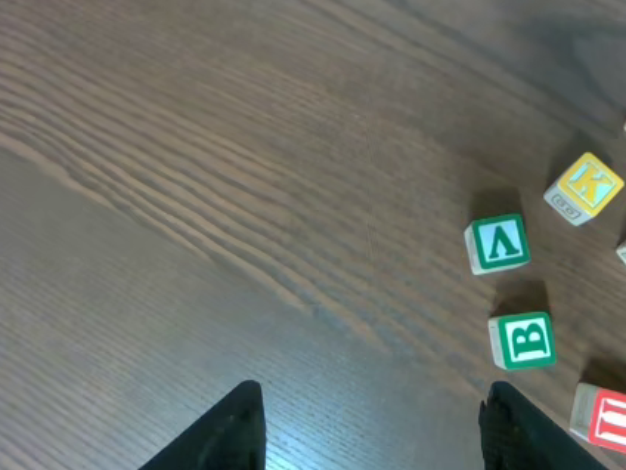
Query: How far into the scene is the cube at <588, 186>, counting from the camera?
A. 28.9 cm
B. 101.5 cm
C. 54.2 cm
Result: A. 28.9 cm
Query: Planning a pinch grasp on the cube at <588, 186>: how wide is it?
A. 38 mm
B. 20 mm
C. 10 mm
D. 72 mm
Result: A. 38 mm
